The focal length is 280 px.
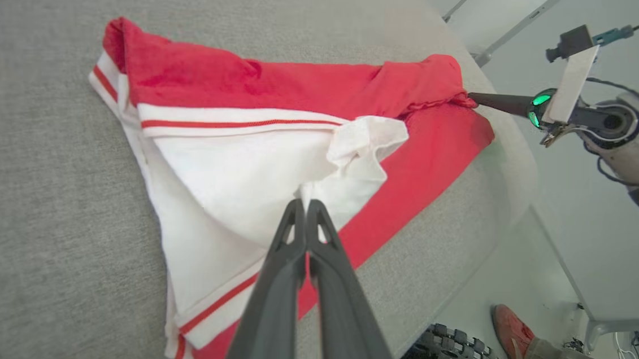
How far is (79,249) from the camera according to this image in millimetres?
120

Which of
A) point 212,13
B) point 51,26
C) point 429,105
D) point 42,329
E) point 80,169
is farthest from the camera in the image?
point 429,105

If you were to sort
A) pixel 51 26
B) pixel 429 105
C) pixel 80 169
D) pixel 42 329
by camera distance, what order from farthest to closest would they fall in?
pixel 429 105 > pixel 51 26 > pixel 80 169 > pixel 42 329

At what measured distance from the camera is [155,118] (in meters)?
0.148

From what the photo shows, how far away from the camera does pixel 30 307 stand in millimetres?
102

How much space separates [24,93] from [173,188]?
88 mm

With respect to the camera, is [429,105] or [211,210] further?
[429,105]

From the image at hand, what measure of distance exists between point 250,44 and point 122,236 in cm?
17.5

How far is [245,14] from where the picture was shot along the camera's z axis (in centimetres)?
24.1

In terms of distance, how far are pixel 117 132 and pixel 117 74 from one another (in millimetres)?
33

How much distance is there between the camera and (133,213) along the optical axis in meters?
0.138

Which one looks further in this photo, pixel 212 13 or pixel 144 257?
pixel 212 13

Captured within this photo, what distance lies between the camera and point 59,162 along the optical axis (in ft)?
0.421

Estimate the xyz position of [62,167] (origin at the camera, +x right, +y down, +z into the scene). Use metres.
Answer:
(-0.126, -0.006, 0.128)

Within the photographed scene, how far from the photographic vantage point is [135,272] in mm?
129

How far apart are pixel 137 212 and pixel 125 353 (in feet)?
0.218

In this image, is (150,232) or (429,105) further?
(429,105)

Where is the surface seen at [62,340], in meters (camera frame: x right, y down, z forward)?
(-0.107, 0.067, 0.105)

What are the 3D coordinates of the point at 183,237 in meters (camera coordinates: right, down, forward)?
(-0.072, 0.031, 0.142)

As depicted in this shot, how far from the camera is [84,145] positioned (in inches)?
5.43

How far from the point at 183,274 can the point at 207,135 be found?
0.259 ft

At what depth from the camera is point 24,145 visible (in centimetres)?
12.3
